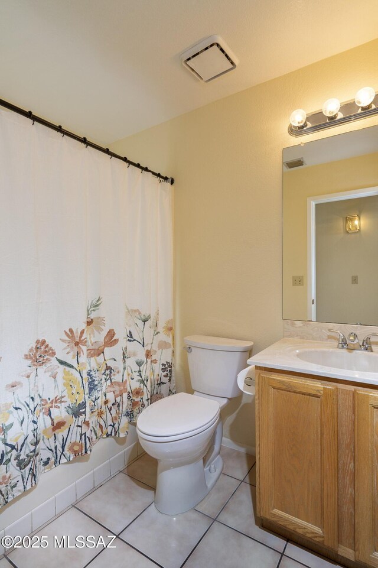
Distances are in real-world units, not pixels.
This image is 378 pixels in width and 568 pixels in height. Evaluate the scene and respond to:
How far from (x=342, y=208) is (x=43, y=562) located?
215 centimetres

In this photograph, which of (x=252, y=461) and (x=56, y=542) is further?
(x=252, y=461)

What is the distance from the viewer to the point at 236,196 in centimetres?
190

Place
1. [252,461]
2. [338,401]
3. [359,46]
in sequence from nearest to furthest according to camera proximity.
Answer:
[338,401]
[359,46]
[252,461]

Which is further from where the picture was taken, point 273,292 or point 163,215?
point 163,215

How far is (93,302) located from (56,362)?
1.13ft

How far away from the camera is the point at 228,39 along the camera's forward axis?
4.79 ft

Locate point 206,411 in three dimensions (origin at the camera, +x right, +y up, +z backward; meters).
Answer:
(0.09, -0.66, -1.49)

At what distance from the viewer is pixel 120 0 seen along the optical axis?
125 cm

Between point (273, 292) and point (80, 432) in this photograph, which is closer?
point (80, 432)

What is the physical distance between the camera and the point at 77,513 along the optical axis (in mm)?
1425

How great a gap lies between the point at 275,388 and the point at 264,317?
2.10 feet

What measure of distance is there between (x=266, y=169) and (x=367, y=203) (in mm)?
608

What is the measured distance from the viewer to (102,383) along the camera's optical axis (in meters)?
1.60

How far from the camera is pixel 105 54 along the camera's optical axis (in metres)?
1.54

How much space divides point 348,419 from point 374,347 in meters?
0.53

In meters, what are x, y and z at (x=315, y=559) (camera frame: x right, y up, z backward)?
(0.52, -1.14, -1.19)

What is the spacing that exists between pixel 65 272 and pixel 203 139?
135cm

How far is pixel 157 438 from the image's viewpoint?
1.29 meters

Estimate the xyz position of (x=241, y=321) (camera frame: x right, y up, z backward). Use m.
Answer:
(0.35, -0.25, -1.89)

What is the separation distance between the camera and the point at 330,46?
4.96ft

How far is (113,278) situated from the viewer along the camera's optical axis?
167cm

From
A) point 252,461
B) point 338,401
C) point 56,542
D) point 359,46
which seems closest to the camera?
point 338,401
